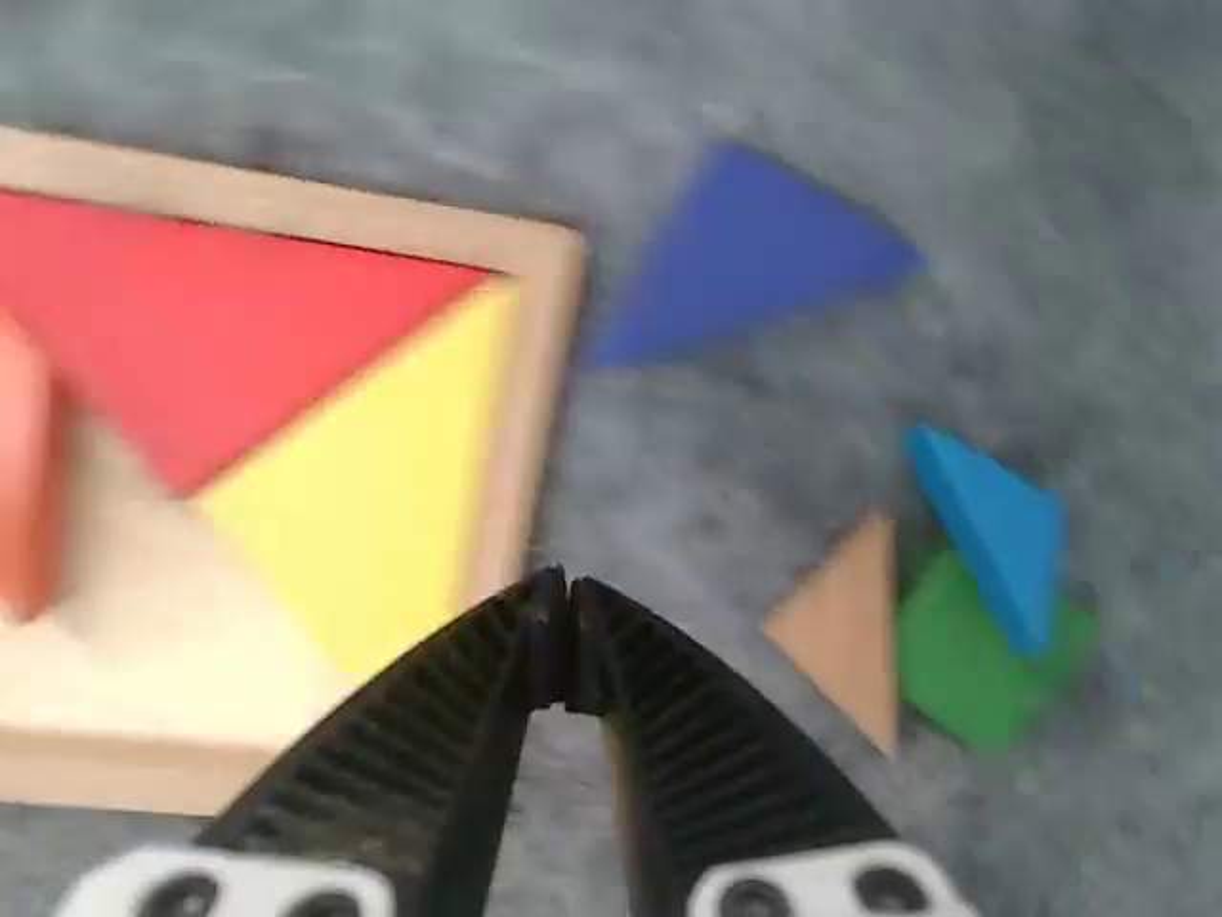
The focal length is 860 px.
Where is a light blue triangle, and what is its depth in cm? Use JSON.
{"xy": [993, 526], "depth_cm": 16.0}
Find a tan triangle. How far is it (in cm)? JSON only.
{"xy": [850, 619], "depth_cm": 16.8}
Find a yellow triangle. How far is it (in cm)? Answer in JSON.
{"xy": [384, 505], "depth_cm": 15.8}
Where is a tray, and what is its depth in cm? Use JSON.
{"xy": [550, 308], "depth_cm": 15.4}
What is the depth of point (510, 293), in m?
0.15
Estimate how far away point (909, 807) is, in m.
0.19
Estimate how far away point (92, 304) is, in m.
0.15
